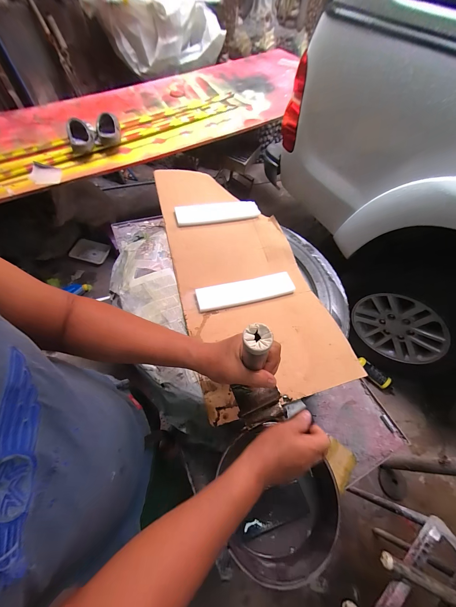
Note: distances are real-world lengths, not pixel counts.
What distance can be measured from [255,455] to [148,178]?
8.625 ft

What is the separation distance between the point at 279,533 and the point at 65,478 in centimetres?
42.3

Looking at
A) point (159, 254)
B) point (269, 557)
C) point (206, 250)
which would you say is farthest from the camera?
point (206, 250)

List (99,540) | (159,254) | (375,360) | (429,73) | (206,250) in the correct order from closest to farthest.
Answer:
1. (99,540)
2. (159,254)
3. (206,250)
4. (429,73)
5. (375,360)

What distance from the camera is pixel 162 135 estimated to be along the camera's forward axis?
48.78 inches

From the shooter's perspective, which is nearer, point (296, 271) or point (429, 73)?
point (296, 271)

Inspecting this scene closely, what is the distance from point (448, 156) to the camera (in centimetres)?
117.9

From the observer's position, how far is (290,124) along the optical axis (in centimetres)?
118.8

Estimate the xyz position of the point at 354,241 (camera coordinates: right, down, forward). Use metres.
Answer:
(0.631, -0.311, 1.163)

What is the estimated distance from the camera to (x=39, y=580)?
0.22 metres

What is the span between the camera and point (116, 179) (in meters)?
2.29

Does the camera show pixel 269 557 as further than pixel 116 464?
Yes

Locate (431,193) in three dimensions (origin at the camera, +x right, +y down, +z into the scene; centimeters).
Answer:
(74.5, -40.5, 85.5)

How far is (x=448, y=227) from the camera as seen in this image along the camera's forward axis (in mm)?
905

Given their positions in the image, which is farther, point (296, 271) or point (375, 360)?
point (375, 360)

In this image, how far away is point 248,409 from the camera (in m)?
0.40

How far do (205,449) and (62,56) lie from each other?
100.17 inches

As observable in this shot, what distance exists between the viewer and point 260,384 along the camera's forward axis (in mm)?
303

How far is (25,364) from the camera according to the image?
0.759ft

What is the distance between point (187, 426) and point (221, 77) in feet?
7.20

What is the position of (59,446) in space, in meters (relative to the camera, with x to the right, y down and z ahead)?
(-0.180, 0.154, 0.250)

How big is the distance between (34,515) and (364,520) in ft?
5.11

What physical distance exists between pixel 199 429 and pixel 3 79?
2.38 metres
